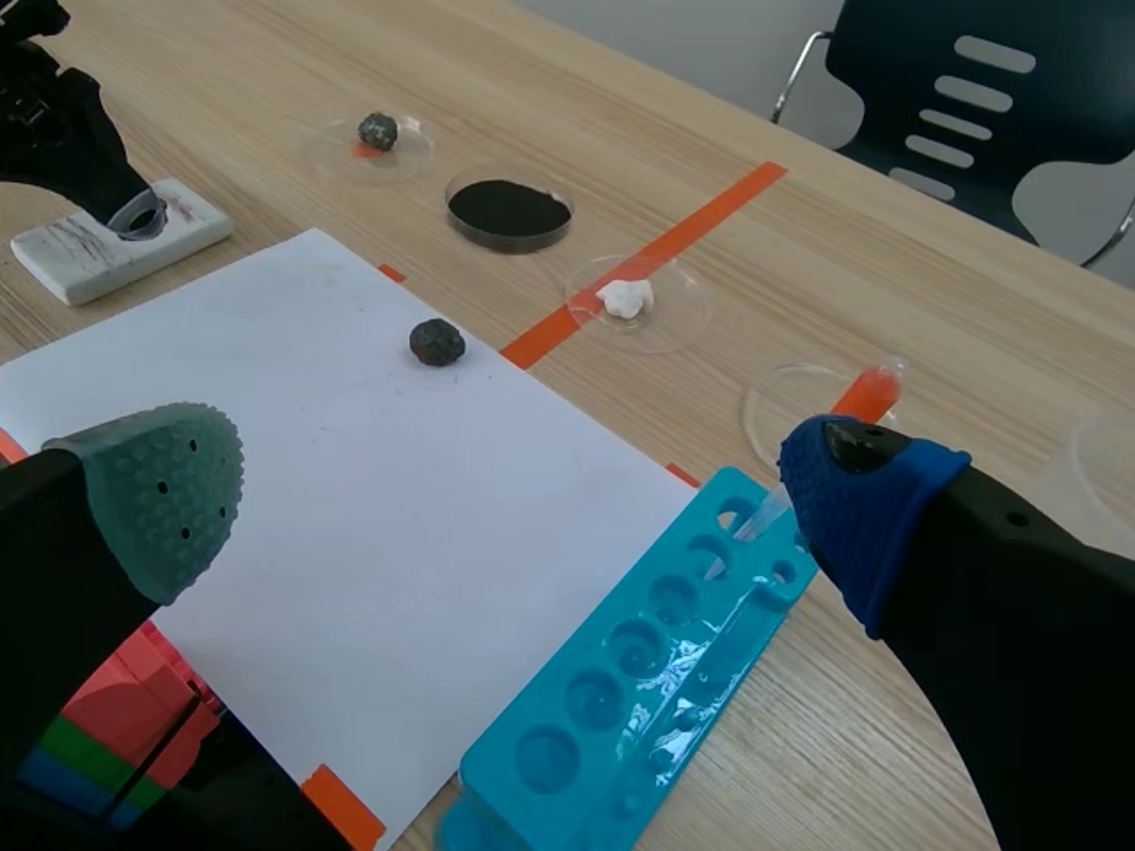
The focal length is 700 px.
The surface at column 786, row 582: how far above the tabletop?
It's 6.8 cm up.
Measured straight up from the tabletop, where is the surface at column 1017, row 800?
It's 20.4 cm up.
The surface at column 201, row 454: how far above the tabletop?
It's 19.5 cm up.
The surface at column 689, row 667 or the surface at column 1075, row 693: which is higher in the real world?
It's the surface at column 1075, row 693.
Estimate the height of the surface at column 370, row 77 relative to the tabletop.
It's 0.0 cm up.
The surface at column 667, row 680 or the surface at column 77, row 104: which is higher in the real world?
It's the surface at column 77, row 104.
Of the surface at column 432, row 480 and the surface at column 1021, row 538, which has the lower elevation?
It's the surface at column 432, row 480.
